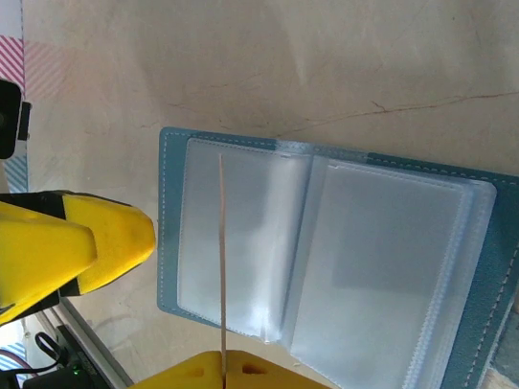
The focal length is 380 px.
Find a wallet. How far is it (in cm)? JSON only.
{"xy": [366, 265], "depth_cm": 14.7}
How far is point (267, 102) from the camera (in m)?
0.189
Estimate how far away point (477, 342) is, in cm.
12.1
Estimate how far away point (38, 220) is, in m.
0.148
